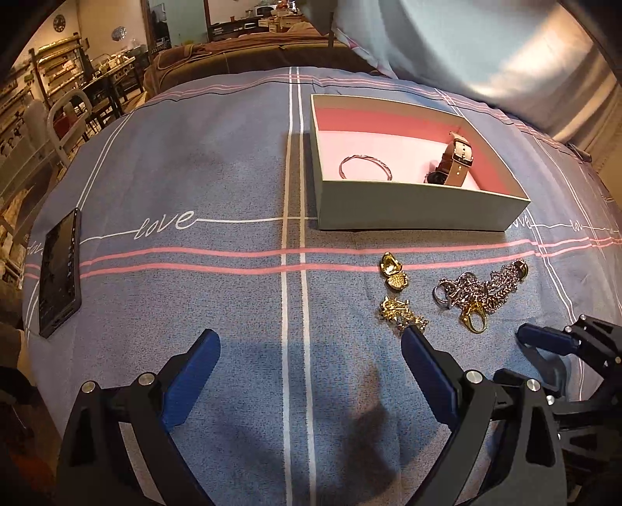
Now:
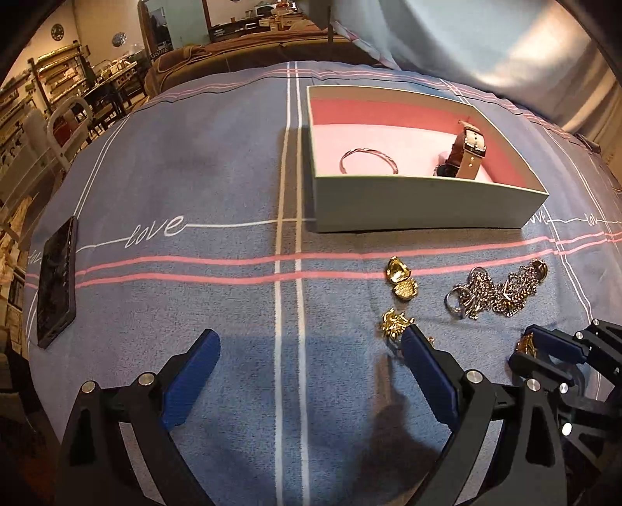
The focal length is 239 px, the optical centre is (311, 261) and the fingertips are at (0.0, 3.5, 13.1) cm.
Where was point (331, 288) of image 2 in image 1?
[331, 279]
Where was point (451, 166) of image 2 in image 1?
[440, 173]
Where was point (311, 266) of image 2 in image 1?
[314, 259]
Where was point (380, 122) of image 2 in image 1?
[376, 130]
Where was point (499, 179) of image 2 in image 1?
[485, 186]
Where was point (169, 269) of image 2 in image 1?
[182, 259]
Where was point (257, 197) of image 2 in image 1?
[263, 195]
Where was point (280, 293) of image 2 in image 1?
[286, 283]
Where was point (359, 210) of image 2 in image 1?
[357, 211]
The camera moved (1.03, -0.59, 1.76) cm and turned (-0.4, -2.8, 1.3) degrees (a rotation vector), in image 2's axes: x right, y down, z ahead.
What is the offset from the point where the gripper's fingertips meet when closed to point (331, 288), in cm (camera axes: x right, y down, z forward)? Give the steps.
Match in image 1: (331, 279)
Lens distortion: too large to triangulate
Depth ~ 14.2 cm
Right of the camera = (x - centre x) * depth / focal length = (331 - 311) * 14.2 / 239 = 1.2 cm
Down from the camera = (y - centre y) * depth / focal length = (288 - 261) * 14.2 / 239 = 1.6 cm
From the fingertips = (right, down, depth) - fingertips = (1.2, 1.6, 14.2) - (0.0, 3.5, 13.1) = (1.2, -1.9, 1.1) cm
Would the fingertips close on that exact spot? no
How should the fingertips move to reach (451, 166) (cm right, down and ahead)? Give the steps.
Match in image 1: (440, 173)
Lens distortion: too large to triangulate
Depth ~ 18.5 cm
Right of the camera ~ 13.3 cm
Down from the camera ~ -9.0 cm
From the fingertips = (right, down, depth) - fingertips = (13.3, -9.0, 18.5) - (0.0, 3.5, 13.1) = (13.3, -12.5, 5.4) cm
Would the fingertips close on that exact spot? no
